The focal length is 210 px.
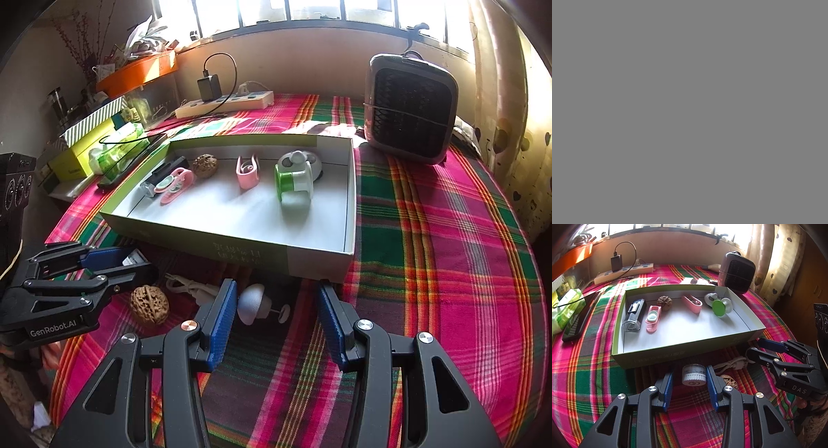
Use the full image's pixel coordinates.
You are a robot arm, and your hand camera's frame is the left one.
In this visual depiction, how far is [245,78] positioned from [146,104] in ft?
0.985

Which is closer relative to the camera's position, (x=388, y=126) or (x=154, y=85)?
(x=388, y=126)

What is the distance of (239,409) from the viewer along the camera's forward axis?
0.089 metres

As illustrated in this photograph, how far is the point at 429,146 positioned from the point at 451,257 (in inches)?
5.43

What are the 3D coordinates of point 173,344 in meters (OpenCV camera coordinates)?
(-0.037, 0.041, 0.064)

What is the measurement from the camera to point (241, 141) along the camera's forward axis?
0.756 feet

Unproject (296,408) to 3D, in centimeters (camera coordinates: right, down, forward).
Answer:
(1.2, 9.9, 8.8)

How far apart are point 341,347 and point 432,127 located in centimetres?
24.4

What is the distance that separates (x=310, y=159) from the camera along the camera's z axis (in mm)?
199

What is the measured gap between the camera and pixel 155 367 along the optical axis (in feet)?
0.201

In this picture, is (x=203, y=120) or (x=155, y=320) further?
(x=203, y=120)

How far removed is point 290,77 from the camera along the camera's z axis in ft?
1.497

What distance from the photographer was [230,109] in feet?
1.344

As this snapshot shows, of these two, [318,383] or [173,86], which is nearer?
[318,383]

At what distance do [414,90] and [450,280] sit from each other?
0.640 feet

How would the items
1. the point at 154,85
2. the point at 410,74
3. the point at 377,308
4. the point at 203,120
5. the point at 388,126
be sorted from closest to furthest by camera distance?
the point at 377,308 < the point at 410,74 < the point at 388,126 < the point at 203,120 < the point at 154,85

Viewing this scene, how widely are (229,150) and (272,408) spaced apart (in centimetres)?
25.8

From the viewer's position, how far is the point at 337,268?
0.121 m

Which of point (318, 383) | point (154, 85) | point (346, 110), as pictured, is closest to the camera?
point (318, 383)

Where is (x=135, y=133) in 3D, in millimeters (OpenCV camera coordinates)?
(-296, -208, 344)

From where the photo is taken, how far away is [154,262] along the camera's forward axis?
166mm

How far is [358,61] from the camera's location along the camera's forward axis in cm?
36.6

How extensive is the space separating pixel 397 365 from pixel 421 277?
3.57 inches
